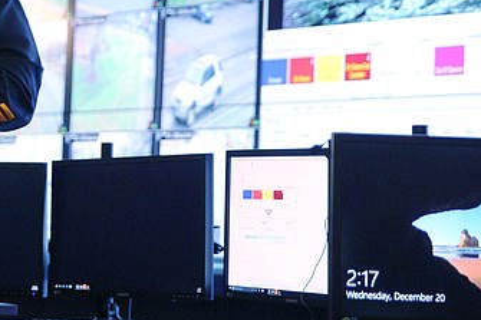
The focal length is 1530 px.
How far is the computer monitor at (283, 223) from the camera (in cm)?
376.2
